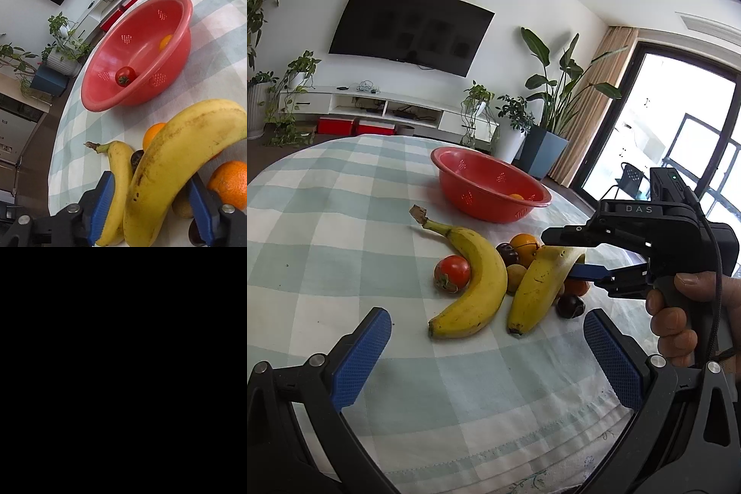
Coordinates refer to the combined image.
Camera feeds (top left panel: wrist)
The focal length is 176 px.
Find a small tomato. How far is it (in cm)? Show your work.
Location: (125, 76)
Edges: (117, 83), (133, 68)
Span in pixels = √((133 - 117)² + (83 - 68)²) = 22 px
Real span ≈ 3.2 cm
Depth = focal length · real span / span in pixels = 176 · 3.2 / 22 = 25.6 cm
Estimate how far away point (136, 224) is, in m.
0.118
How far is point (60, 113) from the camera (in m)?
2.198
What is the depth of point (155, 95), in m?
0.205
